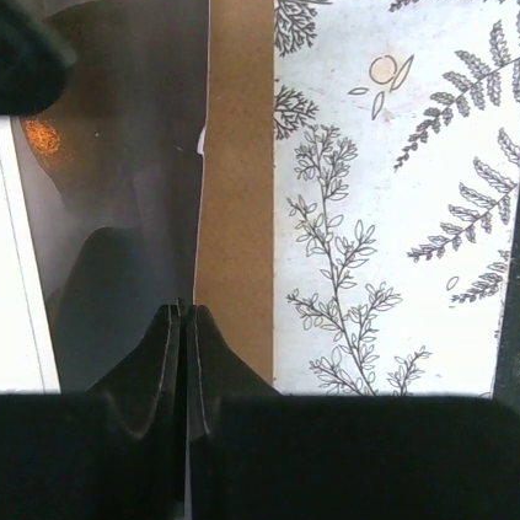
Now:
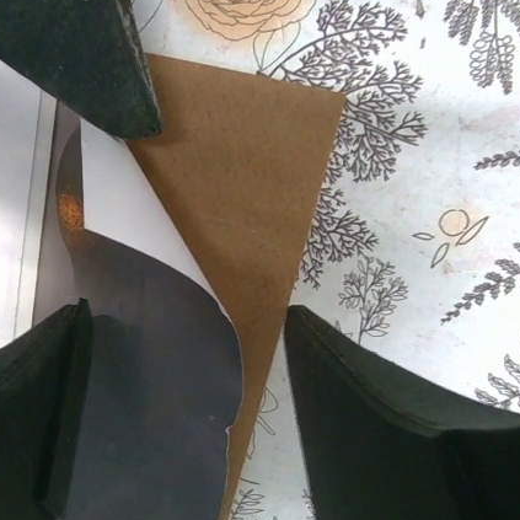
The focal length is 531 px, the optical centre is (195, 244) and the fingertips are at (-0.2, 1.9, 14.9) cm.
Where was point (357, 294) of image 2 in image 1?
[311, 164]
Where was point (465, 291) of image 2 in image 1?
[409, 134]
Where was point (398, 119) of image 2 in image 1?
out of view
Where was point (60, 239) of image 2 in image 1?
[38, 166]
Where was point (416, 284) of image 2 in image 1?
[363, 139]
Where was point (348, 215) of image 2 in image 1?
[284, 90]
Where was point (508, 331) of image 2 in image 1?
[456, 160]
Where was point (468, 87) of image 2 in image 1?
out of view
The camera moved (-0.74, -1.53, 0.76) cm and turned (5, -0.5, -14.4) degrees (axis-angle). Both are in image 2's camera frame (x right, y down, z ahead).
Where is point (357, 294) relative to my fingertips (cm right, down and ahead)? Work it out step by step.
Same point in image 1: (311, 164)
Lens distortion: small
Without the rotation = (311, 164) rotated by (-5, 0.5, 14.4) degrees = (325, 242)
Parallax in y = 242 - 294 = -52 px
Pixels from centre = 242 - 244 = -2 px
Depth = (focal length * move down - pixels from centre * move ahead) / parallax = (531 * (-1.53) - (-2) * 0.76) / (-52) = (-812.43 - (-1.52)) / (-52) = -810.91 / (-52) = 15.6 cm
Right of the camera = (x - centre x) * depth / focal length = (357 - 195) * 15.6 / 531 = 4.8 cm
Down from the camera = (y - centre y) * depth / focal length = (294 - 244) * 15.6 / 531 = 1.5 cm
From the fingertips = (right, down, depth) - fingertips = (4.8, 1.5, 15.6) - (-0.2, 1.9, 14.9) = (5.0, -0.4, 0.7) cm
Would the fingertips close on that exact spot? maybe
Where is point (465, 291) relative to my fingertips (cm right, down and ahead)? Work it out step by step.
Same point in image 1: (409, 134)
Lens distortion: small
Without the rotation = (409, 134) rotated by (-5, 0.5, 14.4) degrees = (427, 237)
Parallax in y = 237 - 291 = -54 px
Pixels from centre = 237 - 244 = -7 px
Depth = (focal length * move down - pixels from centre * move ahead) / parallax = (531 * (-1.53) - (-7) * 0.76) / (-54) = (-812.43 - (-5.32)) / (-54) = -807.11 / (-54) = 14.9 cm
Right of the camera = (x - centre x) * depth / focal length = (465 - 195) * 14.9 / 531 = 7.6 cm
Down from the camera = (y - centre y) * depth / focal length = (291 - 244) * 14.9 / 531 = 1.3 cm
From the fingertips = (right, down, depth) - fingertips = (7.6, 1.3, 14.9) - (-0.2, 1.9, 14.9) = (7.8, -0.6, 0.0) cm
Would the fingertips close on that exact spot? no
